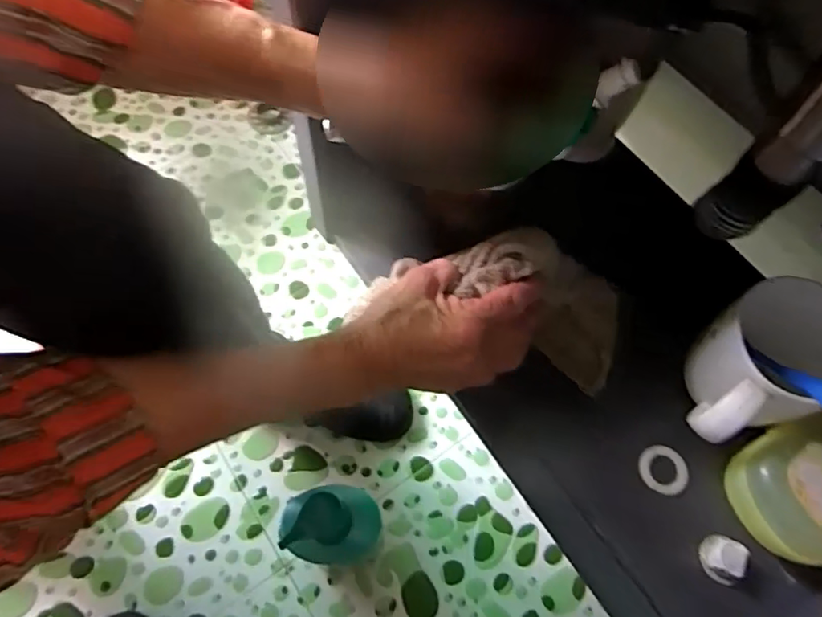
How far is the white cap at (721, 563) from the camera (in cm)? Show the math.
Edges: (698, 554), (750, 554)
Real span ≈ 3.5 cm
Apparent span = 750 − 698 = 52 px
Focal length ≈ 570 px
Depth = focal length × real span ÷ apparent span = 570 × 3.5 ÷ 52 = 38.4 cm
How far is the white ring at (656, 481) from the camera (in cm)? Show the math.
Edges: (663, 444), (663, 495)
Real span ≈ 3.7 cm
Apparent span = 495 − 444 = 51 px
Depth = focal length × real span ÷ apparent span = 570 × 3.7 ÷ 51 = 41.4 cm
